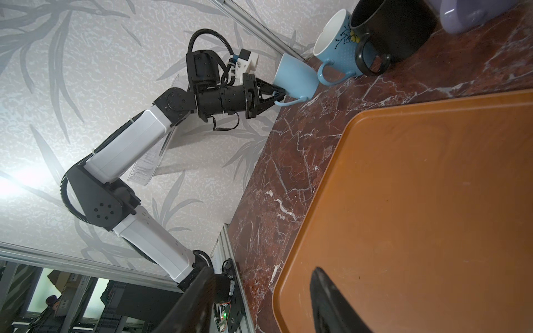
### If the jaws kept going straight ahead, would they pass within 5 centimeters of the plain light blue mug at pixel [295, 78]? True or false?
False

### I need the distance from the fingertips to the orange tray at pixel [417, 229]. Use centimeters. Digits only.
21.0

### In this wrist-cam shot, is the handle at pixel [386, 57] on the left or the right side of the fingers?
right

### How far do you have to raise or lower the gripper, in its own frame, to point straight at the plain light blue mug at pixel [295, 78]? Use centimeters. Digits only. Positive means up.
6.6

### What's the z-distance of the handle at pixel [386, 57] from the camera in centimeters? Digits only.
31.9

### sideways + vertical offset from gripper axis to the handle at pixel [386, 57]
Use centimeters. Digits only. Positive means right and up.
22.0, 10.2

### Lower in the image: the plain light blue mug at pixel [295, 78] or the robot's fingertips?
The robot's fingertips

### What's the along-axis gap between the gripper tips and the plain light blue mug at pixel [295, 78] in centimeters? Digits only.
42.0

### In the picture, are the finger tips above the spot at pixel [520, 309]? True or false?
True

